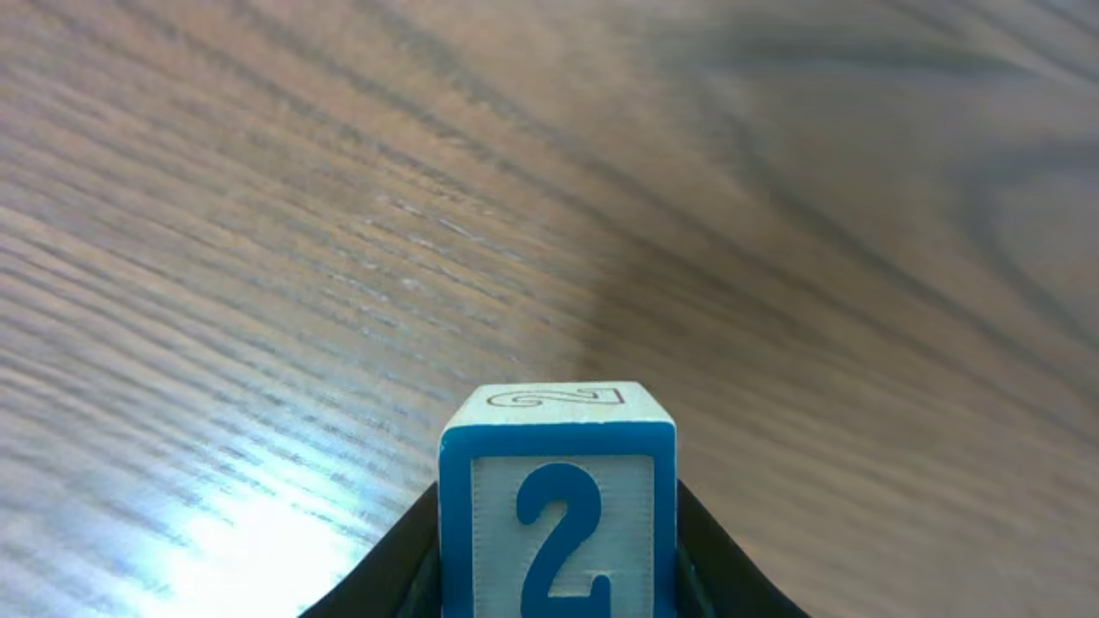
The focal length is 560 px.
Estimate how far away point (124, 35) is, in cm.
15.0
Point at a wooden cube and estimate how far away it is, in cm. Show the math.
Position in the image: (555, 448)
Opposite edges: (440, 500), (675, 500)
Span in pixels = 675 - 440 = 235 px
Physical span ≈ 3.2 cm
Depth = focal length * physical span / span in pixels = 560 * 3.2 / 235 = 7.6 cm
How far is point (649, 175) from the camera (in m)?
0.156
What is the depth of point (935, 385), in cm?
15.8
